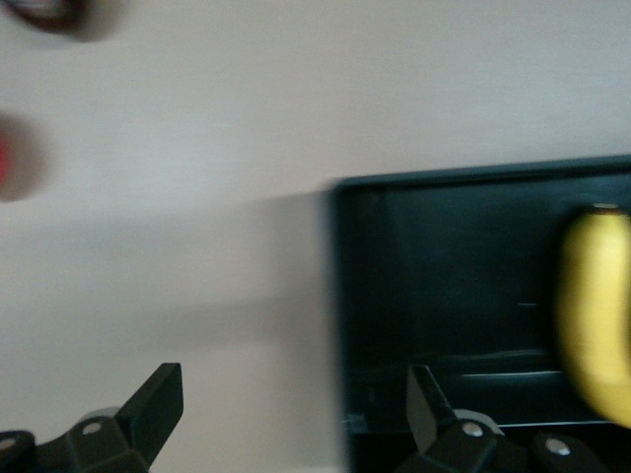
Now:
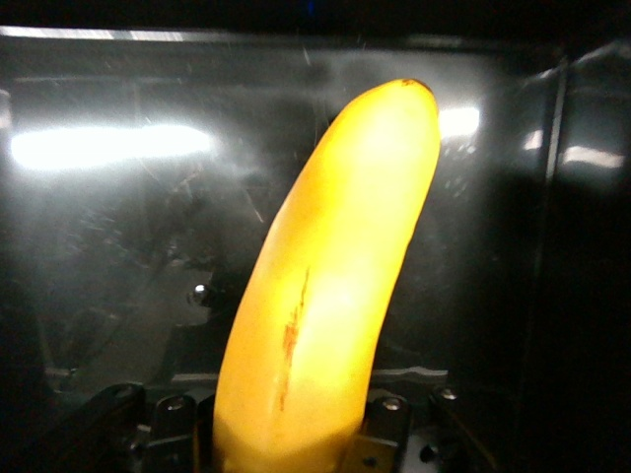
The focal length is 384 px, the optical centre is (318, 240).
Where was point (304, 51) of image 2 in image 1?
[594, 176]
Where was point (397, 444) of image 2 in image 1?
on the gripper
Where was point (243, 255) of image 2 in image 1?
[557, 283]
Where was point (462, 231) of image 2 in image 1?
out of view
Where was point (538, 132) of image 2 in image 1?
out of view
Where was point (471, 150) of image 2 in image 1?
out of view
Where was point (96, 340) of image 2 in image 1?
[471, 336]
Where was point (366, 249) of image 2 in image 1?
out of view
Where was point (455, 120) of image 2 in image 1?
out of view
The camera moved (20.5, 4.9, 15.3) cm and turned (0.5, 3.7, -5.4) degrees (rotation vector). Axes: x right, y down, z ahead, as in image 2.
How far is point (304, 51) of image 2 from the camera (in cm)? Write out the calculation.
Match in image 1: (594, 176)
Lens distortion: small
Without the rotation = (594, 176) rotated by (-0.5, -3.7, 5.4) degrees = (562, 206)
Parallax in x = 562 − 304 = 258 px
Pixels from centre = 562 − 318 = 244 px
Depth = (focal length × move right − pixels from centre × move ahead) ÷ parallax = (384 × 20.5 − 244 × 15.3) ÷ 258 = (7872 − 3733.2) ÷ 258 = 4138.8 ÷ 258 = 16.0 cm
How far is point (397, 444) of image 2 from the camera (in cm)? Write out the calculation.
Match in image 1: it moves with the camera, so can't triangulate
Estimated depth ≈ 9.2 cm
